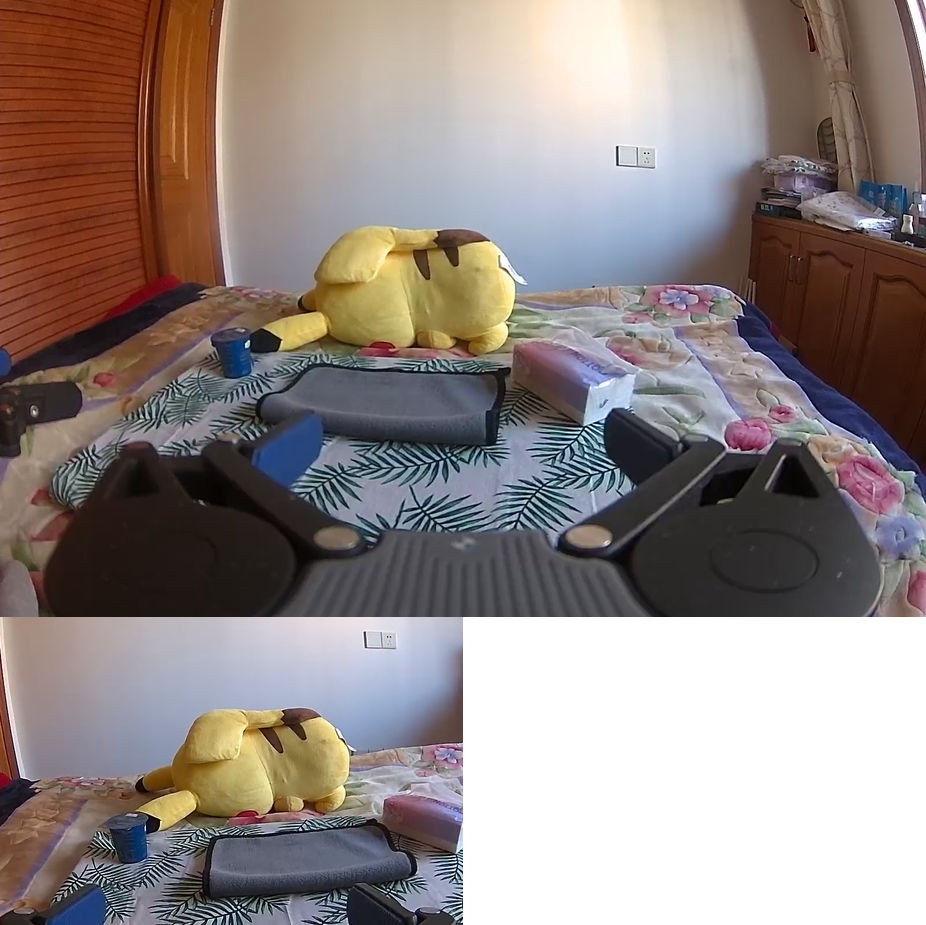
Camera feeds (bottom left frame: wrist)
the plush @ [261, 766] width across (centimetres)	20.7
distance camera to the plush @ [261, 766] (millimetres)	763
